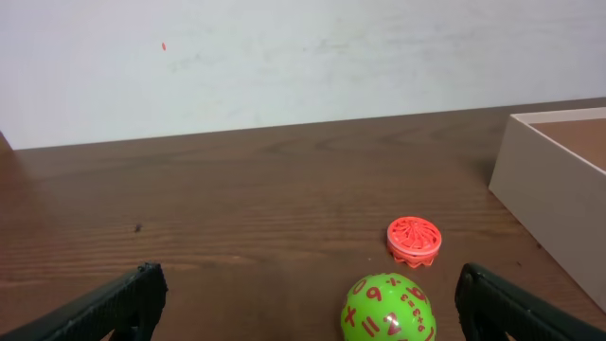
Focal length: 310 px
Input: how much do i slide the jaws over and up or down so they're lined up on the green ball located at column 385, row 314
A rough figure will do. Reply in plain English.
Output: 5 cm right and 10 cm down, roughly.
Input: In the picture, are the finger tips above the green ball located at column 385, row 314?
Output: Yes.
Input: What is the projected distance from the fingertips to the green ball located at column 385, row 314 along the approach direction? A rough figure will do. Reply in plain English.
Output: It's 7 cm.
